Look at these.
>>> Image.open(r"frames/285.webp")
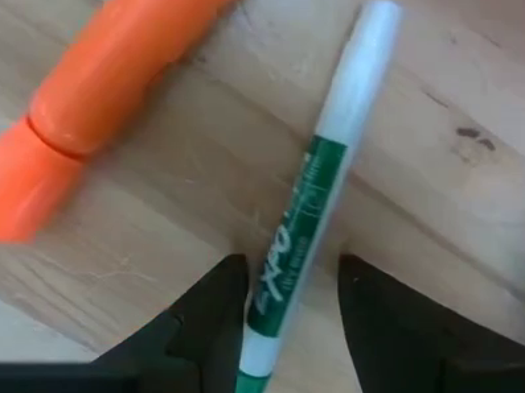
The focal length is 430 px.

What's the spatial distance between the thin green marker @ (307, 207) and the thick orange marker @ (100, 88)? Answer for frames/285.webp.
0.050 m
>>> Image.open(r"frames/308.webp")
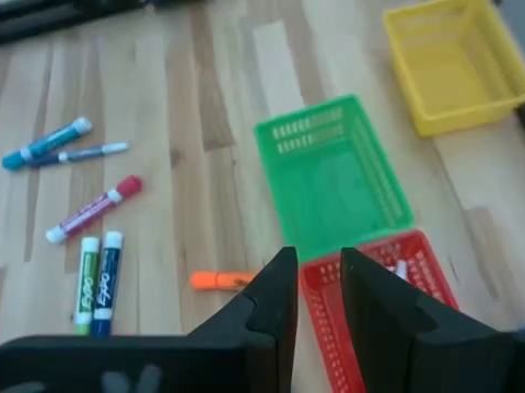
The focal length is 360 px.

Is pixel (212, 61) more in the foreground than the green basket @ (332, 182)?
no
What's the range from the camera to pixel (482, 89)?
0.389 m
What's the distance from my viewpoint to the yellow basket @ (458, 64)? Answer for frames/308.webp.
0.412 m
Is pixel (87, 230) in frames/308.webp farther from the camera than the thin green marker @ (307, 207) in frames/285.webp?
yes
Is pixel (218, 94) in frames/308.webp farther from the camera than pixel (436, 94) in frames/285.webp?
yes
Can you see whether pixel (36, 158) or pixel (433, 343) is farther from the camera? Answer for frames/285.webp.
pixel (36, 158)
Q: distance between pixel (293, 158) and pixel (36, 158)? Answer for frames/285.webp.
0.054 m
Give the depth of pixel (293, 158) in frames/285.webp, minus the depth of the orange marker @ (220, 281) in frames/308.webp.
-0.260 m
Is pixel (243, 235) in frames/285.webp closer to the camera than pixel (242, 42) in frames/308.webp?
yes
